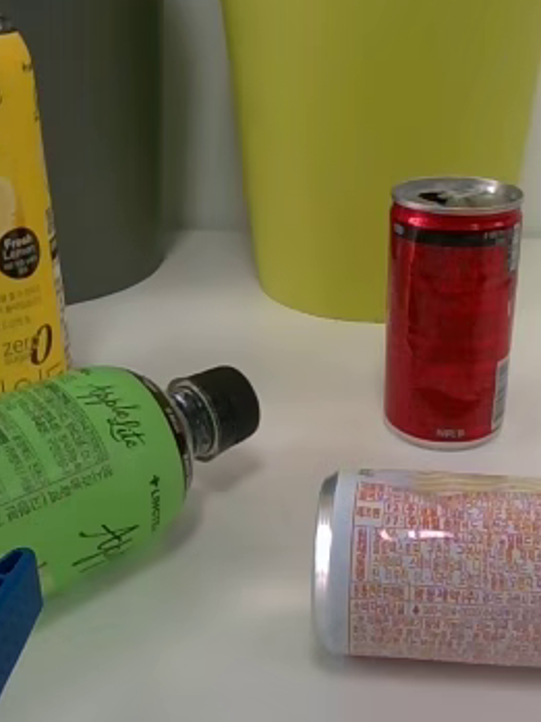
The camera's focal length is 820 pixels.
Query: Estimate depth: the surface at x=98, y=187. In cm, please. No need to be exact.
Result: 48 centimetres
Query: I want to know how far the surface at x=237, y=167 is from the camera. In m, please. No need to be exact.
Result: 0.60 metres
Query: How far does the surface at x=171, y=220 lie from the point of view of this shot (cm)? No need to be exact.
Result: 63 centimetres
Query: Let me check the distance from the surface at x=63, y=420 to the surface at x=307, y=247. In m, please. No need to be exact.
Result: 0.24 metres
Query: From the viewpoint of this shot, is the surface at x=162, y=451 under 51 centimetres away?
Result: Yes
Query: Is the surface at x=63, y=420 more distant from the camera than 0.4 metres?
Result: No
